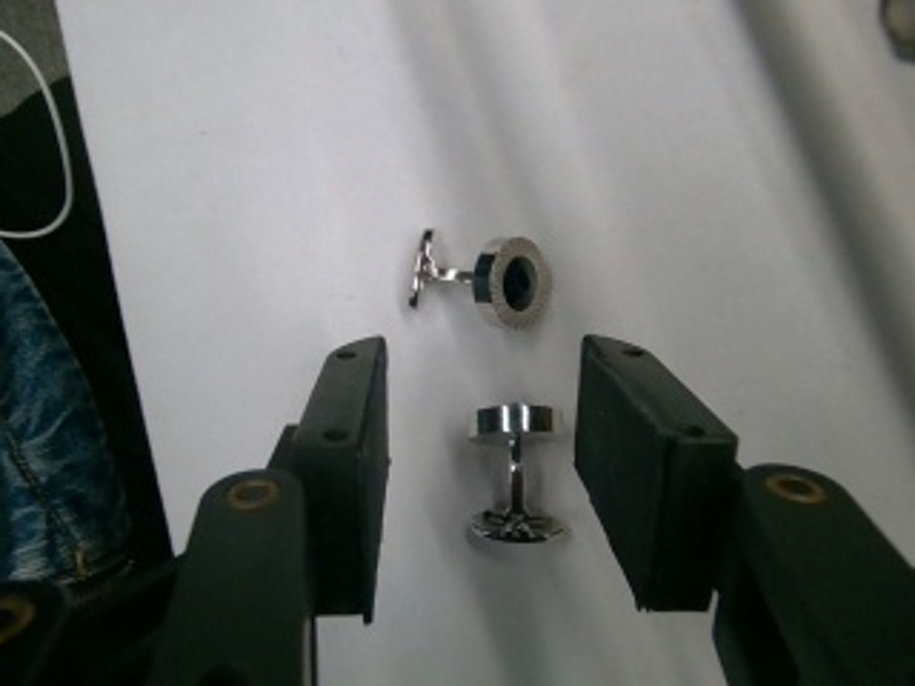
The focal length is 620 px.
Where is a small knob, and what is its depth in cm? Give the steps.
Location: (510, 281)
Opposite edges: (417, 268), (550, 287)
Span in the image = √((550 - 417)² + (287 - 268)²) = 134 px
Actual span ≈ 2.8 cm
Depth = focal length · actual span / span in the image = 620 · 2.8 / 134 = 13.0 cm
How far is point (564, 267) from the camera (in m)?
0.132
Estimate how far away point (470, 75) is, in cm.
14.1
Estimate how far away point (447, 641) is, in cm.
12.4
